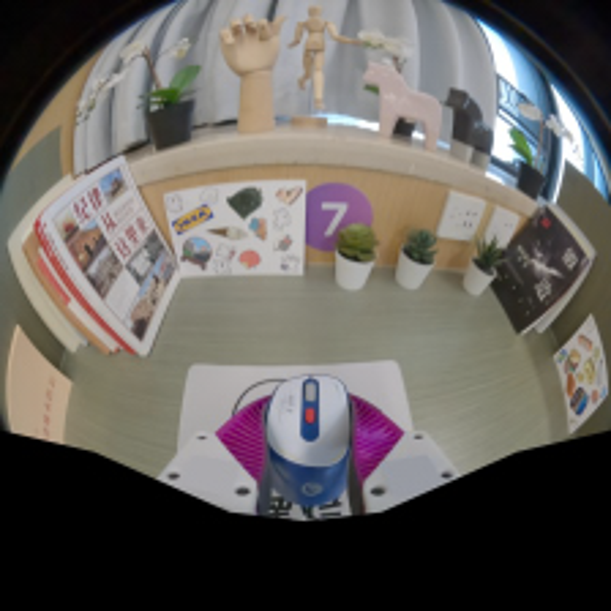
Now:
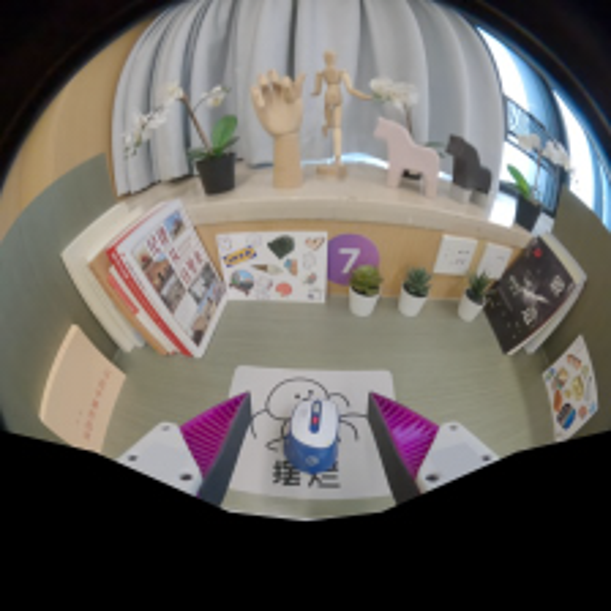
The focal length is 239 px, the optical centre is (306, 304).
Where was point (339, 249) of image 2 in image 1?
[321, 203]
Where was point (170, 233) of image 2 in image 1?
[105, 194]
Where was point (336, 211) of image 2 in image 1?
[319, 152]
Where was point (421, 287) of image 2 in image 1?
[426, 252]
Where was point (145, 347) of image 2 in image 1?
[89, 346]
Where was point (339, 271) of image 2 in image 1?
[321, 233]
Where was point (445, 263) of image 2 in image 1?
[452, 225]
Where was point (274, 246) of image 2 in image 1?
[235, 202]
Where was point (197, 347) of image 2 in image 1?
[140, 342]
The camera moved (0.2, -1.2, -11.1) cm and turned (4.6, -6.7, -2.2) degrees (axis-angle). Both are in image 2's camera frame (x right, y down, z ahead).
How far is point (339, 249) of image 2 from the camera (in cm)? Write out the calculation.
Same point in image 1: (321, 203)
Lens distortion: too large to triangulate
Estimated depth ≈ 43.4 cm
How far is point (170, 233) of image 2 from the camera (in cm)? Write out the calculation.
Same point in image 1: (105, 194)
Lens distortion: too large to triangulate
Estimated depth ≈ 34.1 cm
